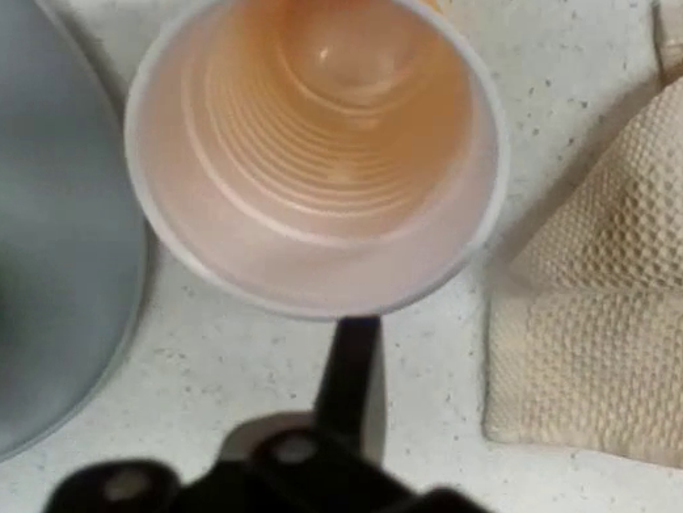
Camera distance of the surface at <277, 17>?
Maybe 31.0 centimetres.

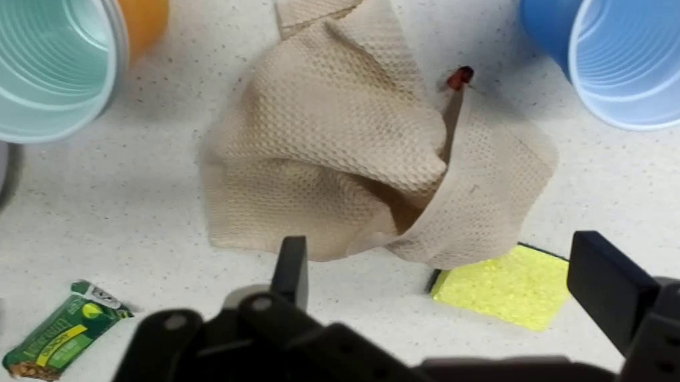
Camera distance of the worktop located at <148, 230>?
Maybe 39.8 centimetres.

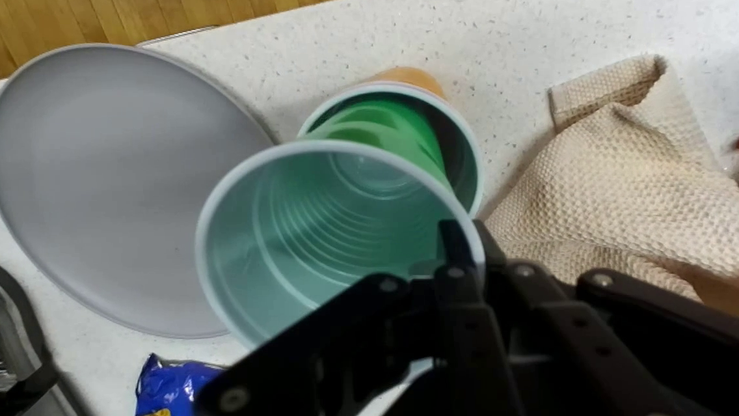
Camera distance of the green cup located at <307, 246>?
Maybe 19.9 centimetres.

